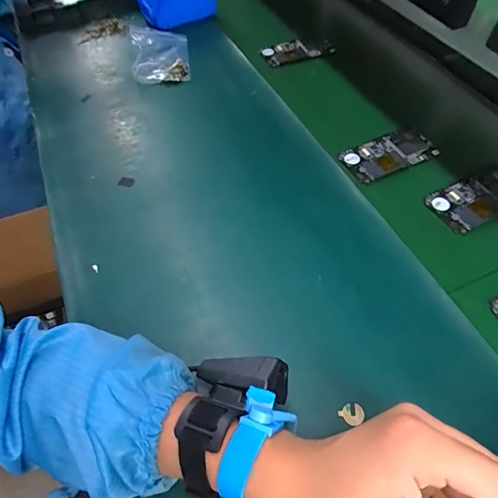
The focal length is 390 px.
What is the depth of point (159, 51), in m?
0.651
